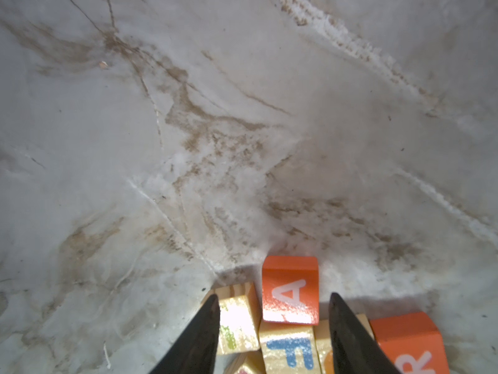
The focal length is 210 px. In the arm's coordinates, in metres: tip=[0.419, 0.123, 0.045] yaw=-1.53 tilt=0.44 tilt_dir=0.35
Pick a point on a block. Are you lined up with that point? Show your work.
Block: at (290, 274)
Where the gripper would land: (279, 288)
Error right in the picture ≈ 0.005 m
Error up in the picture ≈ 0.007 m
Picture right, in the arm's axes = (cos(yaw), sin(yaw)) = (cos(-1.53), sin(-1.53)) = (0.041, -0.999)
Picture up, in the arm's axes = (-sin(yaw), cos(yaw)) = (0.999, 0.041)
Move = error right × picture right + error up × picture up = 0.005 × (0.041, -0.999) + 0.007 × (0.999, 0.041) = (0.007, -0.005) m
Goal = tip + move = (0.419, 0.123) + (0.007, -0.005) = (0.426, 0.118) m
Distance to move = √(0.007² + (-0.005)²) = 0.009 m
Lined up (within 0.02 m)? 0.009 < 0.02, so yes
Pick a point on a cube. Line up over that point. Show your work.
Cube: at (288, 346)
Where the gripper would land: (279, 288)
Error right in the picture ≈ 0.005 m
Error up in the picture ≈ -0.030 m
Picture right, in the arm's axes = (cos(yaw), sin(yaw)) = (cos(-1.53), sin(-1.53)) = (0.041, -0.999)
Picture up, in the arm's axes = (-sin(yaw), cos(yaw)) = (0.999, 0.041)
Move = error right × picture right + error up × picture up = 0.005 × (0.041, -0.999) + (-0.030) × (0.999, 0.041) = (-0.030, -0.006) m
Goal = tip + move = (0.419, 0.123) + (-0.030, -0.006) = (0.389, 0.117) m
Distance to move = √((-0.030)² + (-0.006)²) = 0.031 m
Lined up before the move (within 0.02 m)? 0.031 ≥ 0.02, so no
